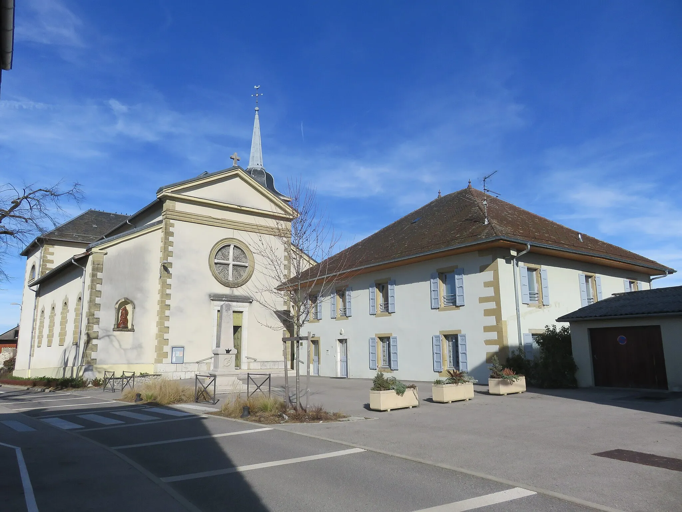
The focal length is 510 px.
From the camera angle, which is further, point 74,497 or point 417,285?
point 417,285

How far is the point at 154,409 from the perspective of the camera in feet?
44.9

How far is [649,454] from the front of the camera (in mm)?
7000

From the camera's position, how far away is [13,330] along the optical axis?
58500mm

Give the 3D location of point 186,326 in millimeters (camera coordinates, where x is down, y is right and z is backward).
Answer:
(3541, -7780, -26016)

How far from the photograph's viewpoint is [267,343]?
2856cm

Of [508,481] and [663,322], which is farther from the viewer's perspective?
[663,322]

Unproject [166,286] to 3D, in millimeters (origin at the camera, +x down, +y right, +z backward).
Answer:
(1497, -8675, -25578)

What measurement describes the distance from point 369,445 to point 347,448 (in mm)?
439

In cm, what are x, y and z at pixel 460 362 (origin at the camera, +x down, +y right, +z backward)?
(375, 419, -1808)

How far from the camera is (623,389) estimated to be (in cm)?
1507

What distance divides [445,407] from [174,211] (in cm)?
1894

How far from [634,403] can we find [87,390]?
64.7 feet

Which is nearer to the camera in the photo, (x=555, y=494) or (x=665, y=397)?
(x=555, y=494)

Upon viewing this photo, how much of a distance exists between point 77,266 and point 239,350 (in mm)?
9546

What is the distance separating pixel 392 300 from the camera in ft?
69.1

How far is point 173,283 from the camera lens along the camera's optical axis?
26.0m

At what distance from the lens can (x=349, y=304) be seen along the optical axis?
23.4m

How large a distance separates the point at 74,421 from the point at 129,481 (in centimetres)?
713

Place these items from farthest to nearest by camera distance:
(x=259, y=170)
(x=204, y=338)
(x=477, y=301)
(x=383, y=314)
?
(x=259, y=170) → (x=204, y=338) → (x=383, y=314) → (x=477, y=301)

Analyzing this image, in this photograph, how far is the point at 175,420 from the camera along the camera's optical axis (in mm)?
11445

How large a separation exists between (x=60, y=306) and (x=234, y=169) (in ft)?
40.8

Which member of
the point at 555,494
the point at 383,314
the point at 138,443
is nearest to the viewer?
the point at 555,494
